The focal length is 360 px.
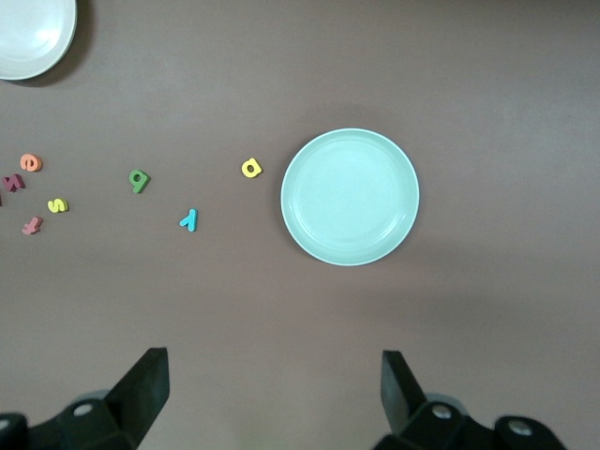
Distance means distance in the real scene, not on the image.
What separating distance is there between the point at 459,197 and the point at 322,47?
29.5cm

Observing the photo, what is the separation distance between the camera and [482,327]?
0.58m

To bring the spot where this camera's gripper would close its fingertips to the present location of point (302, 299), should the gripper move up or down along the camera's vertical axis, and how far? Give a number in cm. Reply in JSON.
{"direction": "down", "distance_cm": 5.7}

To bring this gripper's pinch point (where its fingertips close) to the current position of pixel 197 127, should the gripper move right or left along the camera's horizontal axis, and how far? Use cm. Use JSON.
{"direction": "left", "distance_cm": 14.3}

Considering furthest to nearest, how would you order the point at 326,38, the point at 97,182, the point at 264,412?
the point at 264,412 → the point at 97,182 → the point at 326,38

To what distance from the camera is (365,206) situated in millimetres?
543

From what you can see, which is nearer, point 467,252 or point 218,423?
point 467,252

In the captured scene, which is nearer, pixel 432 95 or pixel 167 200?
pixel 432 95

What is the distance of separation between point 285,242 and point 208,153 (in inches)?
6.94

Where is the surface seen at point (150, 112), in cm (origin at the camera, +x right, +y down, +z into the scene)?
(-22.2, -16.6, 52.8)

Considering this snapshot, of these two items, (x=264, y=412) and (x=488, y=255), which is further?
(x=264, y=412)

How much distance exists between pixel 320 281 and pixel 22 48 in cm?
54.7

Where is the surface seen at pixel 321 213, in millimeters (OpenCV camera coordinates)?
(28, -20, 546)

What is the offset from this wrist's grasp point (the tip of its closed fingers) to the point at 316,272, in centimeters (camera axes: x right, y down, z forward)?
(3.3, 1.2, 40.7)

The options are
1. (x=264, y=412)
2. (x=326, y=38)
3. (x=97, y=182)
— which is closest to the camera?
(x=326, y=38)

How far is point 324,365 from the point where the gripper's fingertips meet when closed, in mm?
472

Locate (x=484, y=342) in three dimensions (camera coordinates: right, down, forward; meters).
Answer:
(0.296, 0.189, 0.587)

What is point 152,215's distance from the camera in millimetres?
558

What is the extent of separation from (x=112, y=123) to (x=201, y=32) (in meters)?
0.18

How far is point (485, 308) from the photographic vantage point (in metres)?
0.57

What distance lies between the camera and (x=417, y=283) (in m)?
0.57

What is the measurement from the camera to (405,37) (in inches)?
19.70

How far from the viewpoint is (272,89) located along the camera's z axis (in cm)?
51.8

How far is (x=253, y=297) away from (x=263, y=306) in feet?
0.07

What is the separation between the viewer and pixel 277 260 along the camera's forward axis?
22.35 inches

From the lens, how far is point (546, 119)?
518 millimetres

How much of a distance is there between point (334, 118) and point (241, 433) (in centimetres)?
55.1
